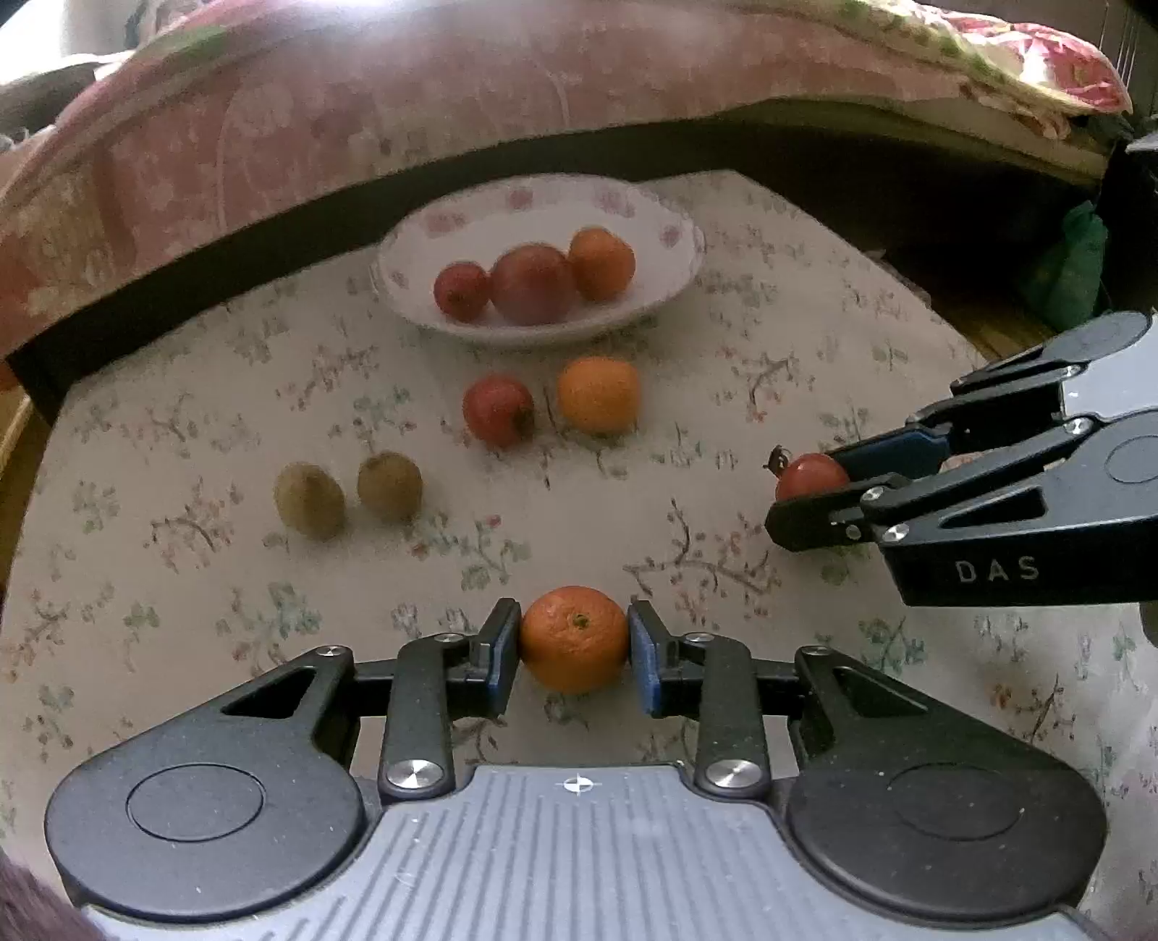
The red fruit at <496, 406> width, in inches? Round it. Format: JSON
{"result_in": 1}
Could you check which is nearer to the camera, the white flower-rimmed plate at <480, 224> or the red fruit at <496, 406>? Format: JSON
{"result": "red fruit"}
